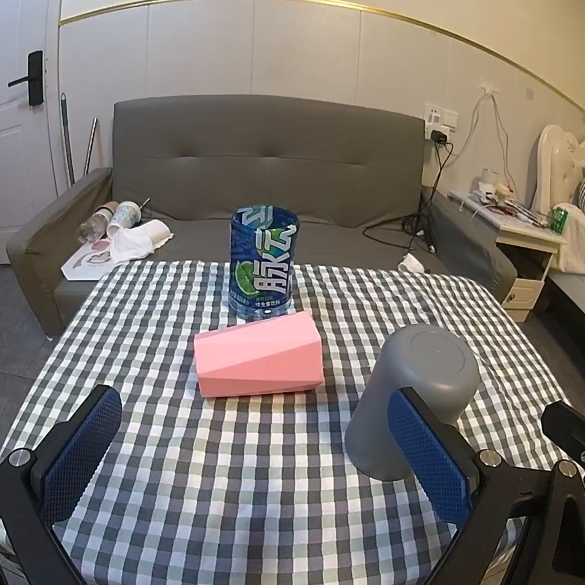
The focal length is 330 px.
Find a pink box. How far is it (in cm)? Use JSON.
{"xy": [258, 360], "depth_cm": 23.8}
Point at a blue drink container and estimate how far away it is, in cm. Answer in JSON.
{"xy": [265, 267], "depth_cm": 31.2}
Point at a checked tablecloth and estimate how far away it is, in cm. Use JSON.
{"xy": [256, 463], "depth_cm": 21.4}
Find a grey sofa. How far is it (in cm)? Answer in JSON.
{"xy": [261, 183], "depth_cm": 108.5}
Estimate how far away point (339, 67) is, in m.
0.958
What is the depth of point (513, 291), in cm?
106.6
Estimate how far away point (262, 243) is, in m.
0.295
